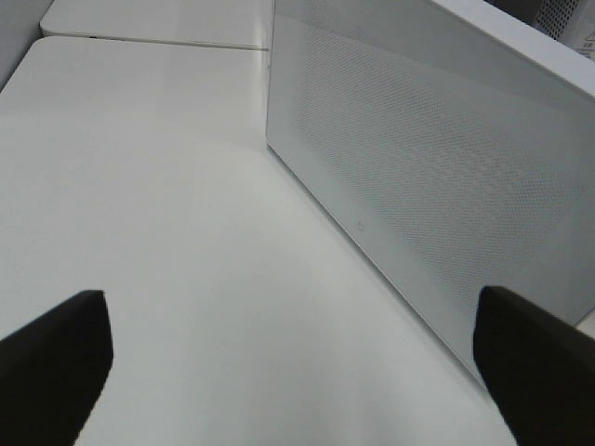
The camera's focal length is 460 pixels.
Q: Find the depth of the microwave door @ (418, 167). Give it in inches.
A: Approx. 12.9 inches.
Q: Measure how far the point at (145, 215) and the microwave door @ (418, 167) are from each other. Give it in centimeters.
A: Approx. 26.1 centimeters.
